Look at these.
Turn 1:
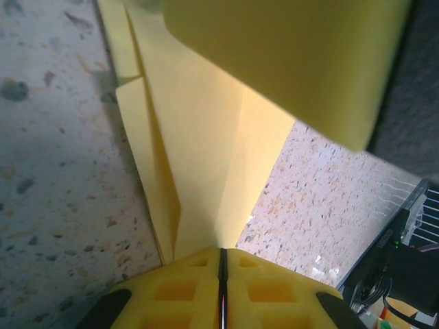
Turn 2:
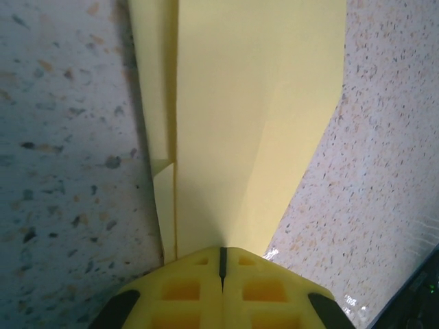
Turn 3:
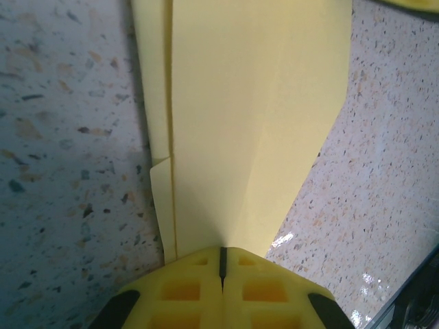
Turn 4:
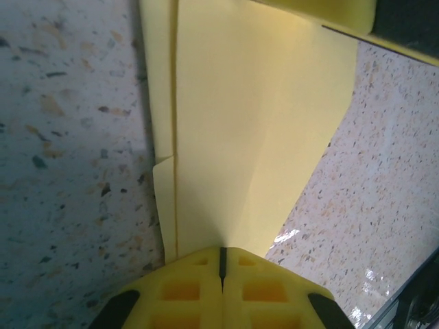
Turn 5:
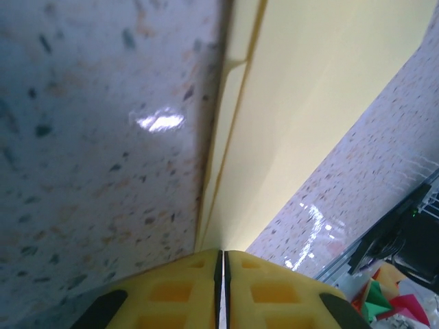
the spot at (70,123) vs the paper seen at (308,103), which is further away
paper seen at (308,103)
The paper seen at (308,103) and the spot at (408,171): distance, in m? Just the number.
0.245
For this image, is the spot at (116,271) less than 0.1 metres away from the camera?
Yep.
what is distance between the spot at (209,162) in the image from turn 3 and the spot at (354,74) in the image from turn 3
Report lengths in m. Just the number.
0.085
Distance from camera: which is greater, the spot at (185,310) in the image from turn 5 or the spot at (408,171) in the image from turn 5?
spot at (408,171) in the image from turn 5
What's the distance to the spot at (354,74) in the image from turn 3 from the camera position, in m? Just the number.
0.120
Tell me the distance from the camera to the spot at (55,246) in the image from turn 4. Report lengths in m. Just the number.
0.062
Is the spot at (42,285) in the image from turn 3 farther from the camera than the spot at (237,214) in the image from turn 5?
Nope.
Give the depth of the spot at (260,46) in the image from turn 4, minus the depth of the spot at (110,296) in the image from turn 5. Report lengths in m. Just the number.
0.021
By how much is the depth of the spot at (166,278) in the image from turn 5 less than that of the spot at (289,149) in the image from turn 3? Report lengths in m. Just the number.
0.035
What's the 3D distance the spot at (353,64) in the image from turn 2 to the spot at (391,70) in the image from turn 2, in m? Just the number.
0.044
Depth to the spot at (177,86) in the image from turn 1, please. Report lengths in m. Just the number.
0.062
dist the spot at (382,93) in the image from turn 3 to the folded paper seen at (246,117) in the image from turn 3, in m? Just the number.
0.098
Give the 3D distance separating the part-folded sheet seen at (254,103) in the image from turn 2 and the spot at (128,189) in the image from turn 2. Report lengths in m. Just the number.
0.047
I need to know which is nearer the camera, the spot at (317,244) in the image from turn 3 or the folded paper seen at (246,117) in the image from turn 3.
folded paper seen at (246,117) in the image from turn 3
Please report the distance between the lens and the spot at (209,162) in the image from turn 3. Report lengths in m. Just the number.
0.080
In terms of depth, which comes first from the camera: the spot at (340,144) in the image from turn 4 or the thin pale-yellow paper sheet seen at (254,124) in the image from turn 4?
thin pale-yellow paper sheet seen at (254,124) in the image from turn 4
